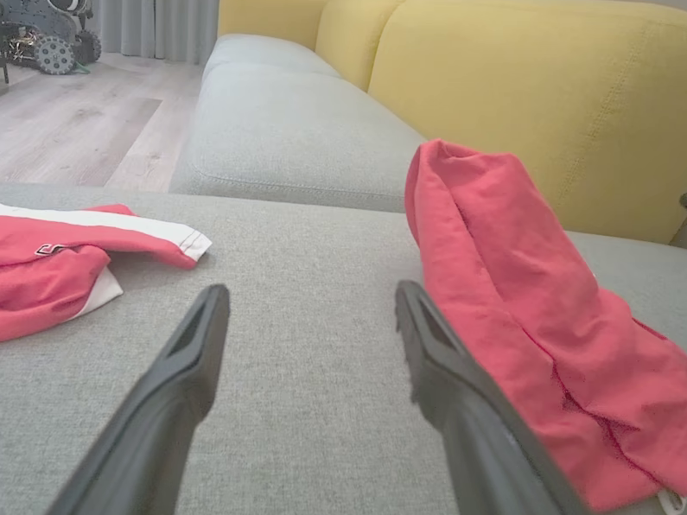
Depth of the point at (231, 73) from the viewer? 123.7 cm
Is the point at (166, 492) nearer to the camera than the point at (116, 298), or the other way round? The point at (166, 492)
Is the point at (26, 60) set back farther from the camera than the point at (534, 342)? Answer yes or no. Yes
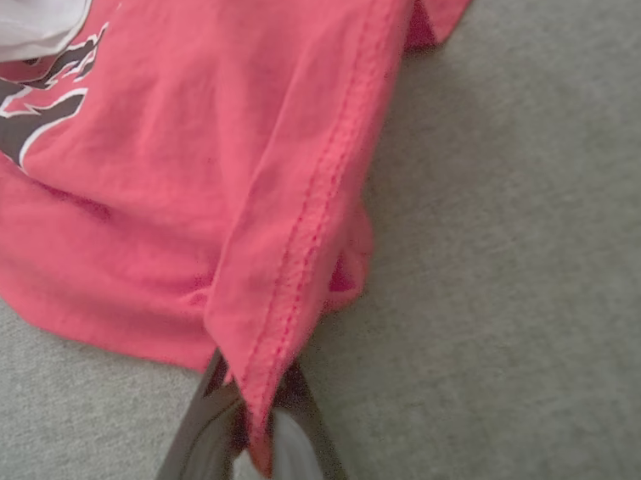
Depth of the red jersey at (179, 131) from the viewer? 11.5 cm
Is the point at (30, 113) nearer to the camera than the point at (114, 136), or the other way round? The point at (114, 136)
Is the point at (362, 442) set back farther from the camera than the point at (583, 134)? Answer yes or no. No
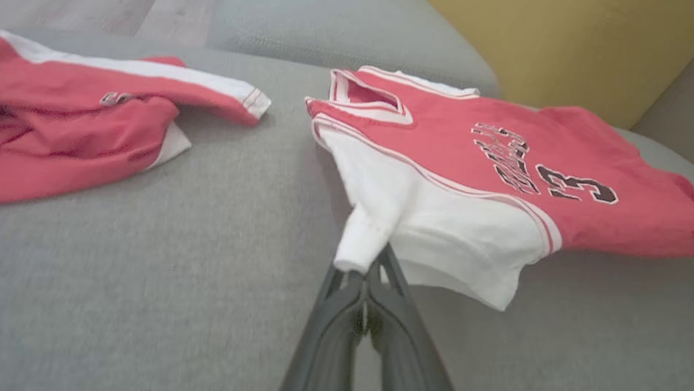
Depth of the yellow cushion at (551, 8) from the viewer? 67.4 cm
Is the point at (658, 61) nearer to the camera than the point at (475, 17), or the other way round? The point at (658, 61)
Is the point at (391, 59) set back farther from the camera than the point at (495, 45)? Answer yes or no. No
